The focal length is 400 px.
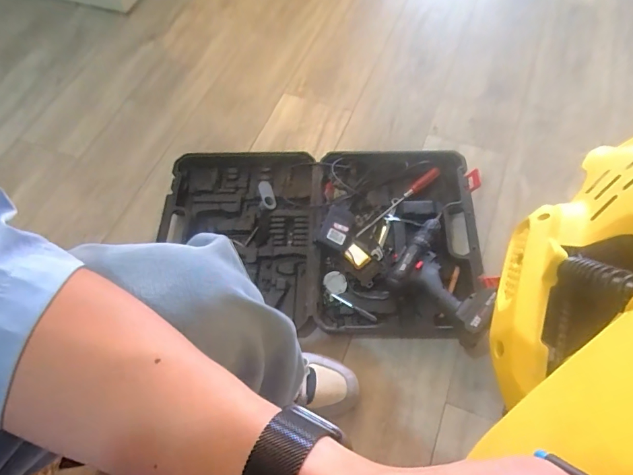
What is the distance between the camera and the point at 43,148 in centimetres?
99.2

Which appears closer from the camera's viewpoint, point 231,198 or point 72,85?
point 231,198

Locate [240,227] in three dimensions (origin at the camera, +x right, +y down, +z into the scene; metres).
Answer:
(-0.160, -0.022, 0.863)

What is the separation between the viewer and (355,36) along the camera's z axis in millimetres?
1104

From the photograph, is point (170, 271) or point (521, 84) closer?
point (170, 271)

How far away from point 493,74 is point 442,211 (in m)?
0.474

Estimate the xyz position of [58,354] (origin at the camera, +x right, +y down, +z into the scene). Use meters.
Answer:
(-0.116, 0.053, 0.187)

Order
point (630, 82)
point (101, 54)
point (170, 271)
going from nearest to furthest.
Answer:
point (170, 271) → point (630, 82) → point (101, 54)

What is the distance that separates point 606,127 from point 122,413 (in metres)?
1.130

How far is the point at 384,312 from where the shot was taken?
2.525 feet

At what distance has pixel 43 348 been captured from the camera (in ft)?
0.620

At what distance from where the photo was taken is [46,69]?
1051 mm

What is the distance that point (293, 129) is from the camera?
3.265ft

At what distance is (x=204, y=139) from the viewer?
3.261 ft

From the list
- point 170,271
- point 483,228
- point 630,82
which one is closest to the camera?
point 170,271

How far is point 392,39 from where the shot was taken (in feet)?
3.633

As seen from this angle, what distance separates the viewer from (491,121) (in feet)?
3.198

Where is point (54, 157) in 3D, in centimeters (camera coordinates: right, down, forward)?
(-61.7, -19.0, 97.8)

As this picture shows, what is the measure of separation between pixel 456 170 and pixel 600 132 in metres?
0.392

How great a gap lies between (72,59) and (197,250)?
3.430ft

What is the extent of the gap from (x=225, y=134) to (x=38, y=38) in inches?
22.54

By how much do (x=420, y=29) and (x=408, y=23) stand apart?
4.2 centimetres

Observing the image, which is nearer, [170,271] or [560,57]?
[170,271]
